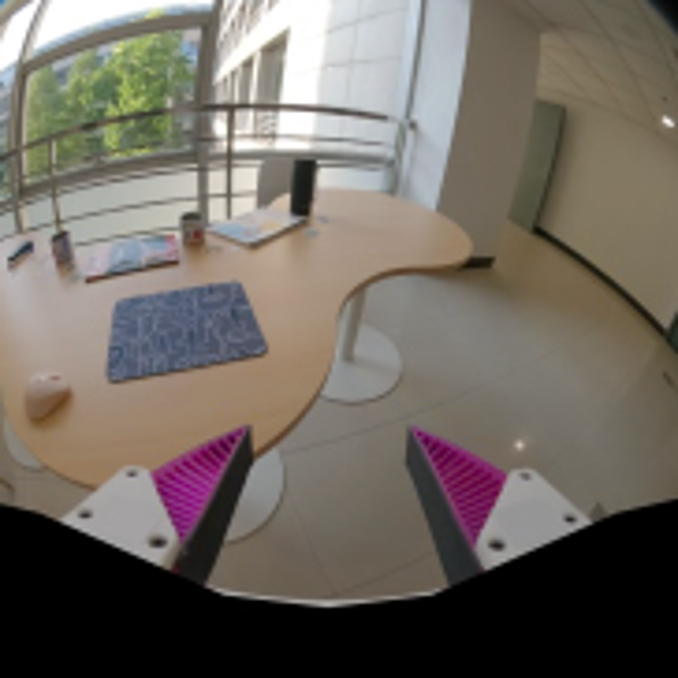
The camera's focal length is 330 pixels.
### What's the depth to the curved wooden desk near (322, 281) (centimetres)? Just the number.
78.3

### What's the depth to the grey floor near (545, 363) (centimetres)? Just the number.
187.4

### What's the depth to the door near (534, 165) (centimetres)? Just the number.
391.0

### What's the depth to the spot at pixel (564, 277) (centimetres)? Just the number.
314.2

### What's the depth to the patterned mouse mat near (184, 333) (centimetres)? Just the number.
56.9

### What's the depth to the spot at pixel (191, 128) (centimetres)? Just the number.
165.9

